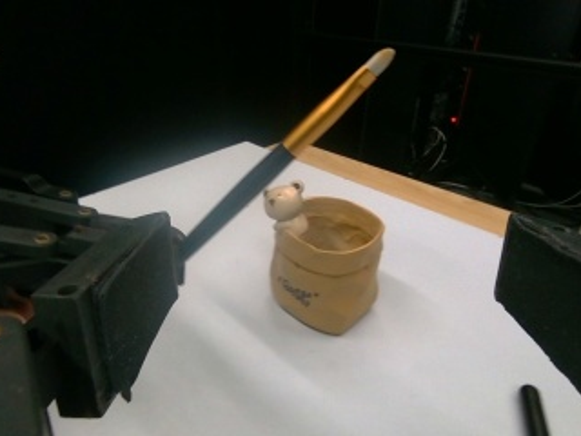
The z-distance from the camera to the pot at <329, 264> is 25.4 centimetres.
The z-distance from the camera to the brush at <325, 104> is 12.5 centimetres.
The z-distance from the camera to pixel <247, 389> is 25.2 centimetres.
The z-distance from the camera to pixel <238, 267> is 36.0 centimetres.
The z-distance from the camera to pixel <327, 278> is 26.2 centimetres.
